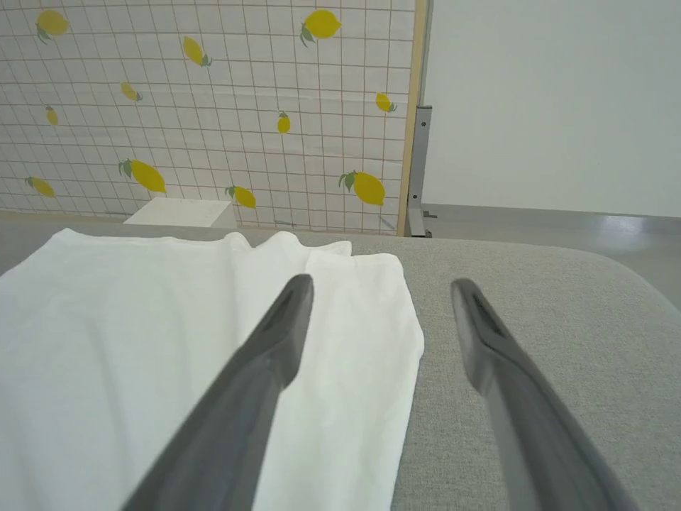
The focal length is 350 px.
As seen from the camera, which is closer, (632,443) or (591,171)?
(632,443)

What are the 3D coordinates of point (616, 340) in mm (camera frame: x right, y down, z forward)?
(246, 76, 289)

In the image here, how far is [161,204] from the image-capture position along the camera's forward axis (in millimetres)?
979

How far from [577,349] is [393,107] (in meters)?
0.653

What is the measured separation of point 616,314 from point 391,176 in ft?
2.069

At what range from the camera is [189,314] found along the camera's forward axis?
31.4 cm

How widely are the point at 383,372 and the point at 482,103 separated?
2.867ft

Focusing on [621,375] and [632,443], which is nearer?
[632,443]

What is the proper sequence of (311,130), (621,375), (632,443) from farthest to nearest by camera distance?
(311,130)
(621,375)
(632,443)

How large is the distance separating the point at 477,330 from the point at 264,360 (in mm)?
51

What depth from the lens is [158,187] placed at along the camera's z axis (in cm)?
99.2

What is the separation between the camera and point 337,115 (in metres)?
0.809

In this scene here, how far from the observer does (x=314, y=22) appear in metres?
0.707

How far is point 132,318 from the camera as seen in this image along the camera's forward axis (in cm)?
31.1

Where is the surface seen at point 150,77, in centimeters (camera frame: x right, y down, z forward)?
(-43.0, -40.5, 81.7)

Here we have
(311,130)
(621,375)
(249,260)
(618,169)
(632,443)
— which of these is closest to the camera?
(632,443)

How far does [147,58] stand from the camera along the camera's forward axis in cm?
79.4

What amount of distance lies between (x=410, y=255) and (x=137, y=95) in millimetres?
808

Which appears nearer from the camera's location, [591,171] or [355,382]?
[355,382]

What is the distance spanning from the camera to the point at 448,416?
23.1 cm

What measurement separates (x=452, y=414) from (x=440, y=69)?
0.875 m

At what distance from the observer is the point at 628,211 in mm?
1005

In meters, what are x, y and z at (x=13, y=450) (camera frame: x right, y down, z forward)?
(-0.202, 0.121, 0.222)
